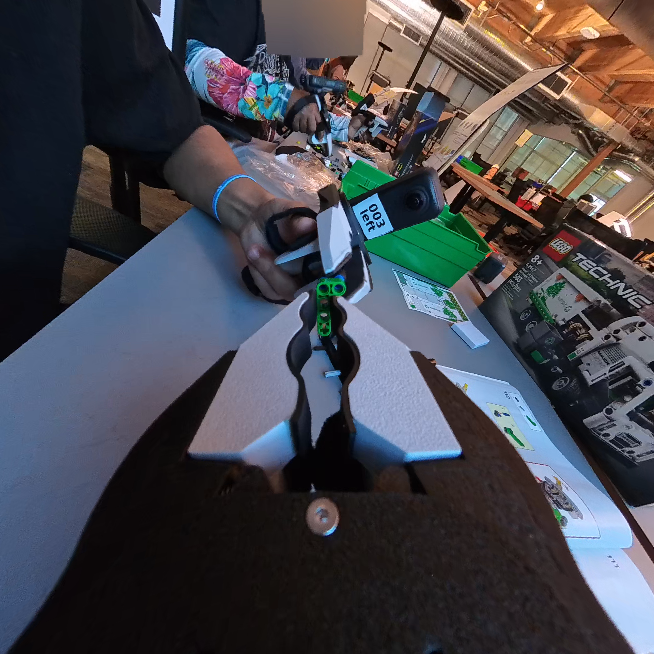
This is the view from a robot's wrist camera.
[INFO] nearest pick (the spot at pixel (351, 116), the spot at pixel (241, 393)): the spot at pixel (241, 393)
[INFO] the spot at pixel (275, 458) observed depth: 7 centimeters
[INFO] depth at the spot at pixel (255, 422): 7 centimeters
[INFO] camera range to the spot at pixel (364, 369): 9 centimeters
[INFO] the spot at pixel (281, 214) distance to camera: 24 centimeters
[INFO] estimated depth of the spot at pixel (327, 470): 21 centimeters
